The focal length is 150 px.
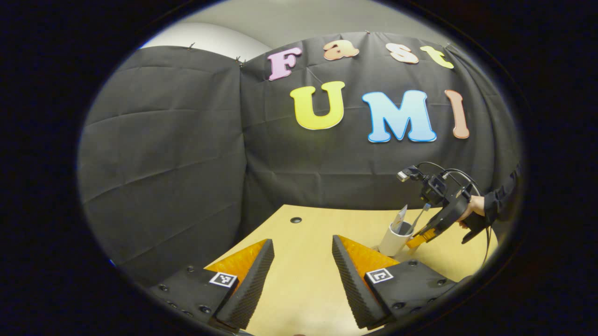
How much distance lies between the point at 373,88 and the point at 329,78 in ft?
0.95

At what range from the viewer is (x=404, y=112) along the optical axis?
24.40 inches

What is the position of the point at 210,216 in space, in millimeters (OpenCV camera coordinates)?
(-617, 335, 856)

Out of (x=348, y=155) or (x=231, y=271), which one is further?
(x=348, y=155)

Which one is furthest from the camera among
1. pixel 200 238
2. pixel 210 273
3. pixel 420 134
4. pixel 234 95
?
pixel 234 95

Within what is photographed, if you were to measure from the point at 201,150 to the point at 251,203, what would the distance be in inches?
24.87

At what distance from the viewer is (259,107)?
990mm

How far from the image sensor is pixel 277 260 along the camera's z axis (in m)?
0.48

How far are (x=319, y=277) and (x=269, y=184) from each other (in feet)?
2.70

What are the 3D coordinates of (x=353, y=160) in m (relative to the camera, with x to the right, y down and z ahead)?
(0.310, -0.089, 0.820)

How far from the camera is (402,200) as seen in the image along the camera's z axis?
0.73 m

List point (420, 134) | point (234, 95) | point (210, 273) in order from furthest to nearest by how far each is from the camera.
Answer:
point (234, 95) > point (420, 134) > point (210, 273)

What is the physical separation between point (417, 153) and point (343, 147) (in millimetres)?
453

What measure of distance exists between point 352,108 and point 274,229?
87.7cm

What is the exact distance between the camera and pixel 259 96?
97.5cm

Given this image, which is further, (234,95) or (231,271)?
(234,95)

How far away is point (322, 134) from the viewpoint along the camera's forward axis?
861 millimetres

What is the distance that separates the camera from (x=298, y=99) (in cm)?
87.1

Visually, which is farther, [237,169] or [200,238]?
[237,169]

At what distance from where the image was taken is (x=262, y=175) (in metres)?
1.09

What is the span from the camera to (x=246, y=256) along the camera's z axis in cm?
9.8

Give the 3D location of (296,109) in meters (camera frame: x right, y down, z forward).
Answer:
(-0.021, -0.476, 0.890)

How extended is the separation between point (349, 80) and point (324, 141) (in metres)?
0.48
